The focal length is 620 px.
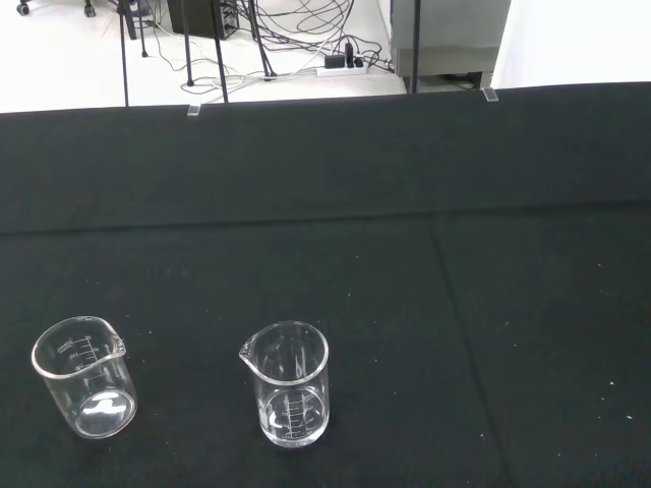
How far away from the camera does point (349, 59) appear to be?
2641 millimetres

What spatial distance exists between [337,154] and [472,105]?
0.265 m

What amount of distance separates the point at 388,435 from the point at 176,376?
215mm

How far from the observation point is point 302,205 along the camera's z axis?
32.36 inches

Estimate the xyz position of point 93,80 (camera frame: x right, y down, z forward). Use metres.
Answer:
(-0.944, -0.661, 2.517)

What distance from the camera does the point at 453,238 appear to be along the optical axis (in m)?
0.767

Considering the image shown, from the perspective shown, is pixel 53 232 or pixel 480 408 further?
pixel 53 232

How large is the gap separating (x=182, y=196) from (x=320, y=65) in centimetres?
194.6

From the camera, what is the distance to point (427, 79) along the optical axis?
246.5cm

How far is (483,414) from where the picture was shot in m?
0.577

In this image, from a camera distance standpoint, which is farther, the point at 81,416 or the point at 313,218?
the point at 313,218

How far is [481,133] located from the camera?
954 millimetres

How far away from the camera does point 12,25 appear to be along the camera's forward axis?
9.722ft

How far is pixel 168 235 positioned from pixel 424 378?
0.371 m

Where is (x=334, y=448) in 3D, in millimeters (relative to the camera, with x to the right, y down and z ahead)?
(5, 181, 552)

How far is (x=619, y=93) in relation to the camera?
3.426 feet

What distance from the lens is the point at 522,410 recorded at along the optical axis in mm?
580

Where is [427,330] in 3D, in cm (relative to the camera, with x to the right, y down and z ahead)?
(10.4, 9.1, 65.4)

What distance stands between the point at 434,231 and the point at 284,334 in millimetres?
308

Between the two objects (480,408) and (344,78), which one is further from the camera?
(344,78)

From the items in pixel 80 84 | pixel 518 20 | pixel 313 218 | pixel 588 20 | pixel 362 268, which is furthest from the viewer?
pixel 80 84

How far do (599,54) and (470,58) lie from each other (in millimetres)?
988

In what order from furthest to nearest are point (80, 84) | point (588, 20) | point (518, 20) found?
point (80, 84)
point (518, 20)
point (588, 20)
